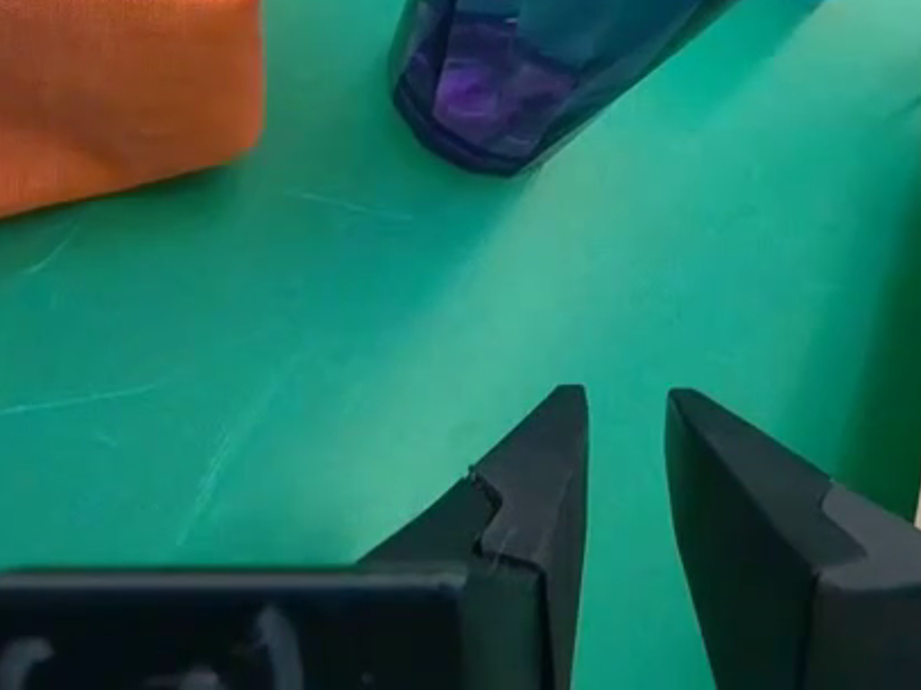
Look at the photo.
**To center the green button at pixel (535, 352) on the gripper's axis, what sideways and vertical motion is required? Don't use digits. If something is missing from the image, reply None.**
None

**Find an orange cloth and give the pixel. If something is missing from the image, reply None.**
(16, 44)

